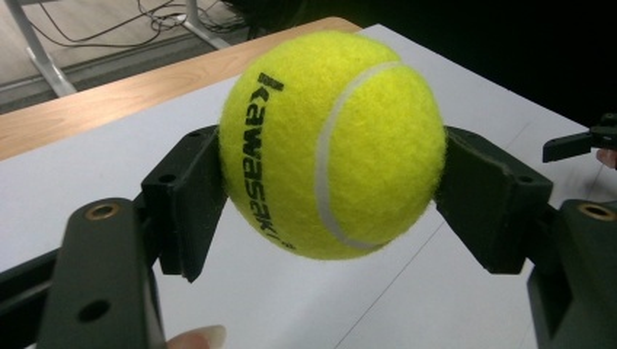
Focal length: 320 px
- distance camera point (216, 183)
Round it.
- It's about 0.09 metres away.
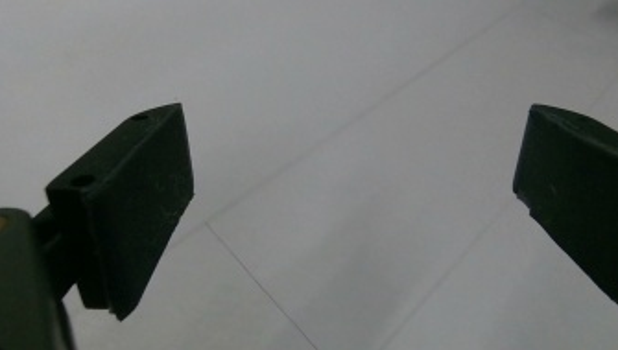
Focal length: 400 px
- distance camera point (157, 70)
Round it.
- It's about 0.25 metres away.
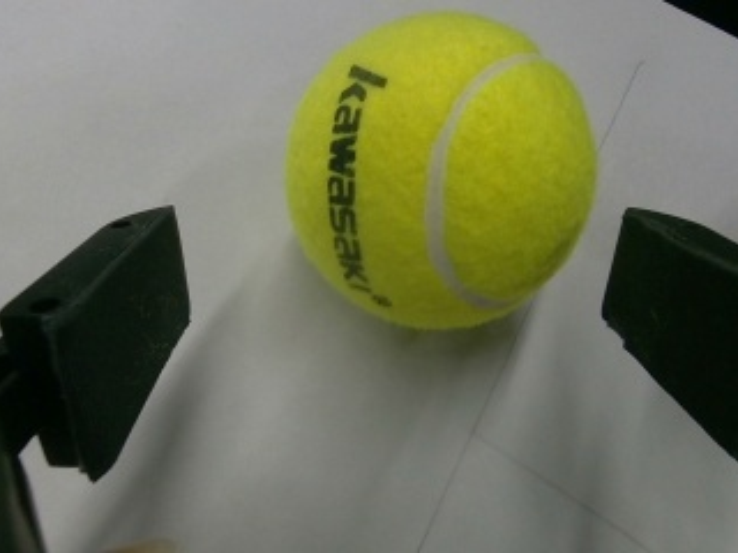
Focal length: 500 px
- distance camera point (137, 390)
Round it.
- It's about 0.08 metres away.
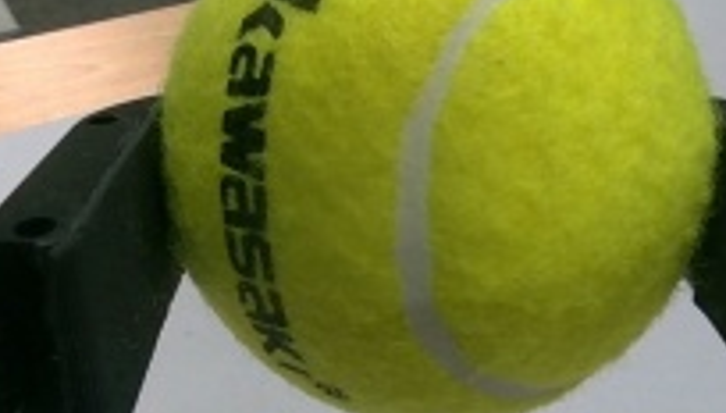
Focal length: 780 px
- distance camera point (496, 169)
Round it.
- It's about 0.06 metres away.
